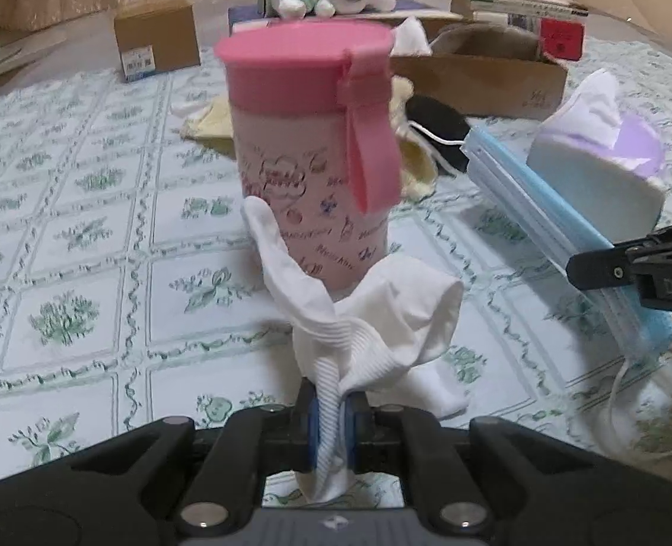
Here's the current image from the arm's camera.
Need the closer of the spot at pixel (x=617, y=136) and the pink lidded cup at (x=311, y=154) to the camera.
Weighing the spot at pixel (x=617, y=136) against the pink lidded cup at (x=311, y=154) for camera distance, the nearer is the pink lidded cup at (x=311, y=154).

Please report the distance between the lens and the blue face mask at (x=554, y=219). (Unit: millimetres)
The blue face mask at (x=554, y=219) appears at a camera distance of 221 mm.

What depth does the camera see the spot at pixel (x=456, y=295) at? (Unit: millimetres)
The range from the camera to the spot at pixel (x=456, y=295) is 148 mm.

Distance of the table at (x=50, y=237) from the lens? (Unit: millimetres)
As far as I can tell, the table at (x=50, y=237) is 293 mm from the camera.

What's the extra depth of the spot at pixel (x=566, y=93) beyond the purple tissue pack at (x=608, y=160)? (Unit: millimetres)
Along the optical axis, the spot at pixel (x=566, y=93) lies beyond the purple tissue pack at (x=608, y=160) by 262 mm.

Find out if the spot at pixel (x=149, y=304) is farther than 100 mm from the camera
yep

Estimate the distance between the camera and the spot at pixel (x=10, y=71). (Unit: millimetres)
From where the picture was taken, the spot at pixel (x=10, y=71) is about 1093 mm away.

